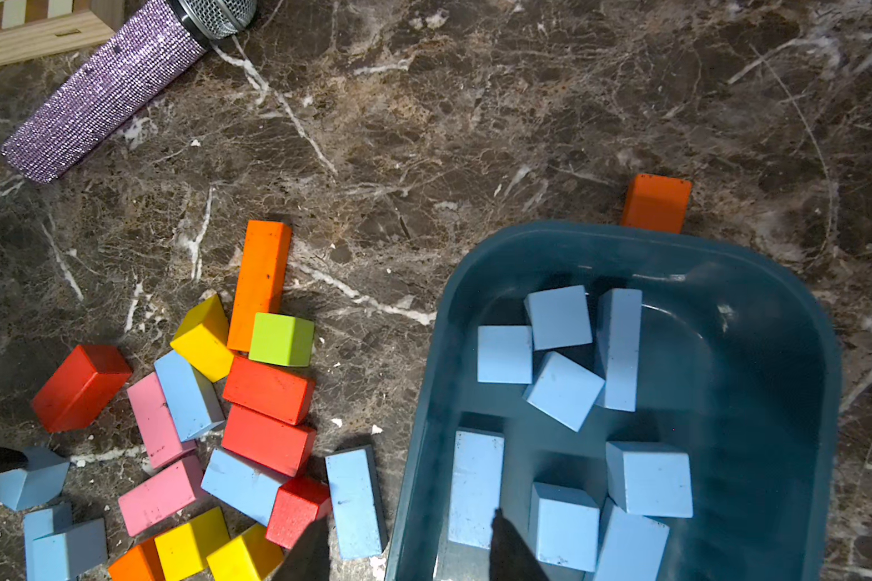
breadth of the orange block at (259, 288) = 3.2 centimetres
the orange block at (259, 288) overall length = 8.7 centimetres
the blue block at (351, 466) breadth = 3.1 centimetres
